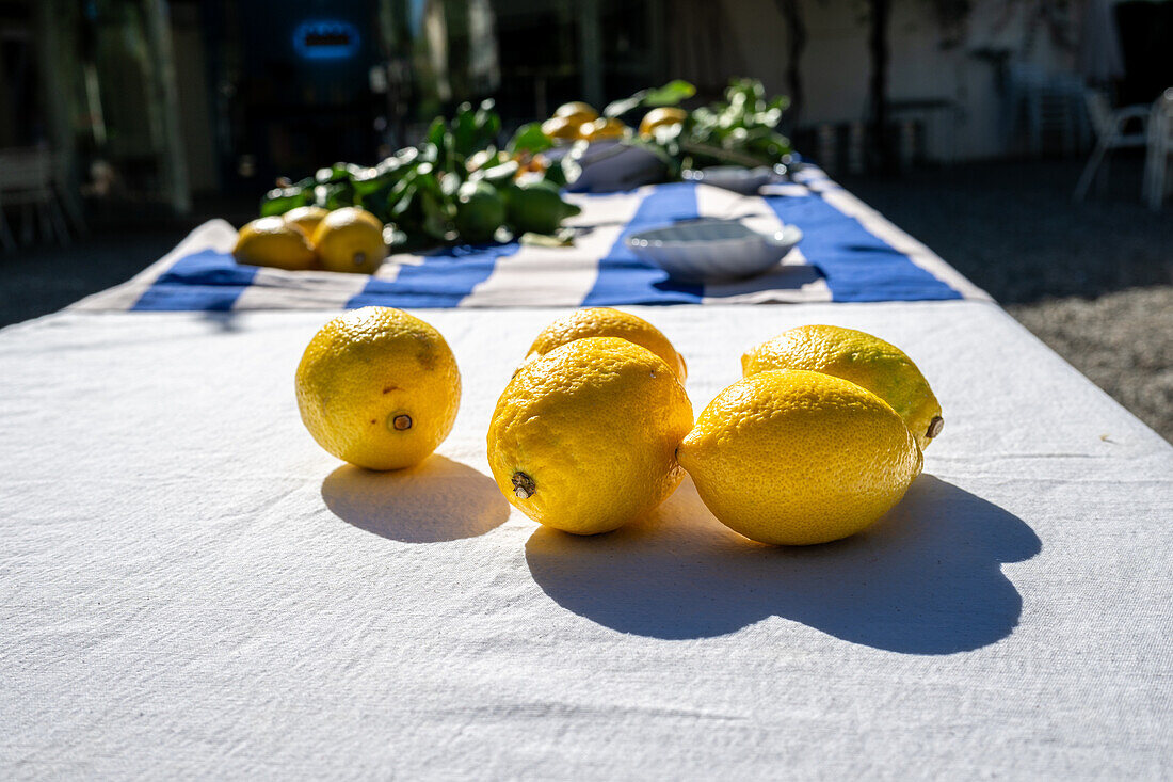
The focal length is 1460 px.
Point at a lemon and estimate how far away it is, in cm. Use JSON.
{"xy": [799, 457], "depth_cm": 59.1}
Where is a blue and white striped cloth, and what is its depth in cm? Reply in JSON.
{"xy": [575, 272], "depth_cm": 112.6}
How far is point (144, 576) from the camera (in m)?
0.62
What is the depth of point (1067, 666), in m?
0.55
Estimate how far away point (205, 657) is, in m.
0.57
